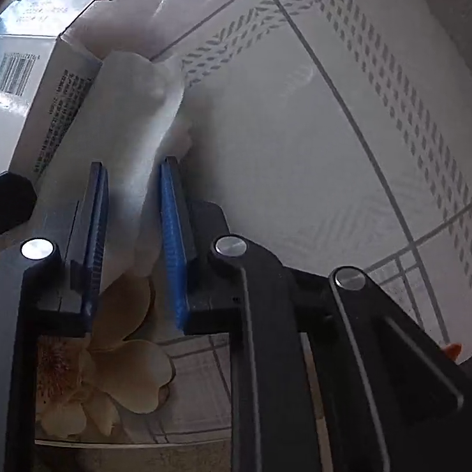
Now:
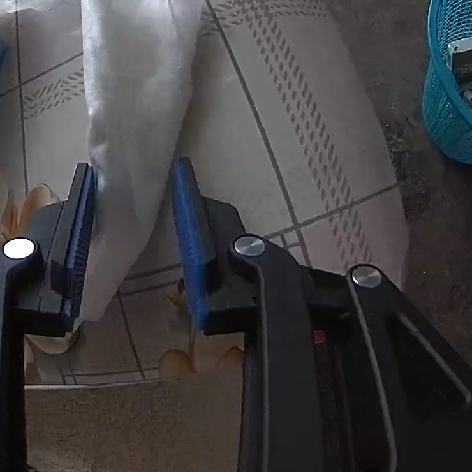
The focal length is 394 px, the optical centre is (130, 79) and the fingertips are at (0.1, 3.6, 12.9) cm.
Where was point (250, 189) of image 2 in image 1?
[354, 207]
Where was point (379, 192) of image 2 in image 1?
out of view
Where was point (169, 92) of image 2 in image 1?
[244, 98]
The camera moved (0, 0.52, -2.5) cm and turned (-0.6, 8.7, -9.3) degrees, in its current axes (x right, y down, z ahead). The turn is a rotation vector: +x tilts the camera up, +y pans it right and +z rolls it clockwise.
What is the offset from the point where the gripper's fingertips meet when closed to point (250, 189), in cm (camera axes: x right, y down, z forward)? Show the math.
Match in image 1: (354, 207)
Lens distortion: too large to triangulate
Depth by eye ≈ 12.2 cm
Right of the camera ≈ 4.0 cm
Down from the camera ≈ 3.6 cm
From the fingertips = (right, down, depth) - fingertips = (4.0, 3.6, 12.2) - (0.1, 3.6, 12.9) = (3.9, 0.0, -0.7) cm
Between the fingers? maybe
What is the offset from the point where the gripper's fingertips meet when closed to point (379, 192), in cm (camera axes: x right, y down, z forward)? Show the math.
Match in image 1: out of view, so can't triangulate
Depth by eye ≈ 11.3 cm
Right of the camera ≈ 8.7 cm
Down from the camera ≈ 3.9 cm
From the fingertips = (right, down, depth) - fingertips = (8.7, 3.9, 11.3) - (0.1, 3.6, 12.9) = (8.6, 0.3, -1.6) cm
Between the fingers? no
